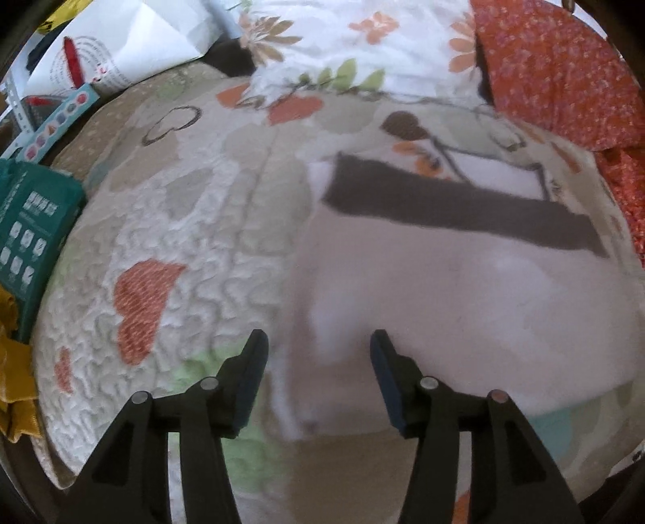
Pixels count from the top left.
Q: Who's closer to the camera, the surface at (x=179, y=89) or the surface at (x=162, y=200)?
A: surface at (x=162, y=200)
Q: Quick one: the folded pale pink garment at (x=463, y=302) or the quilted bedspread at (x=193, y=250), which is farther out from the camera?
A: quilted bedspread
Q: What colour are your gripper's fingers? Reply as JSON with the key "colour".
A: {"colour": "black"}
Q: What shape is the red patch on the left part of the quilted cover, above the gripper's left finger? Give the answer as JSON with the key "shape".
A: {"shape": "heart"}
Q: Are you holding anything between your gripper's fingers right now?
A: No, there is nothing between my gripper's fingers.
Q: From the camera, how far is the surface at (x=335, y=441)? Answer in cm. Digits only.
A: 12.4
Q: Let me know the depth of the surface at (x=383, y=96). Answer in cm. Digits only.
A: 31.3
